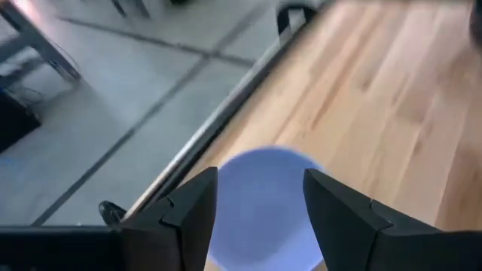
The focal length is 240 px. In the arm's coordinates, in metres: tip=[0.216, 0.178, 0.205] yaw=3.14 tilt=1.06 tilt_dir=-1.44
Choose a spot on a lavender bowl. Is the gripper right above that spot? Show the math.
Lavender bowl: at (259, 207)
Where the gripper would land: below the image
Gap right in the image ≈ -0.040 m
Gap up in the image ≈ 0.078 m
Image right, in the arm's axes = (cos(yaw), sin(yaw)) = (cos(3.14), sin(3.14)) = (-1.000, 0.002)
Image up, in the arm's axes = (-sin(yaw), cos(yaw)) = (-0.002, -1.000)
Move = gap right × image right + gap up × image up = -0.040 × (-1.000, 0.002) + 0.078 × (-0.002, -1.000) = (0.040, -0.078) m
New position = tip + move = (0.216, 0.178) + (0.040, -0.078) = (0.256, 0.100) m
Length of the move = √(0.040² + (-0.078)²) = 0.088 m
Lined up (within 0.02 m)? 0.088 ≥ 0.02, so no
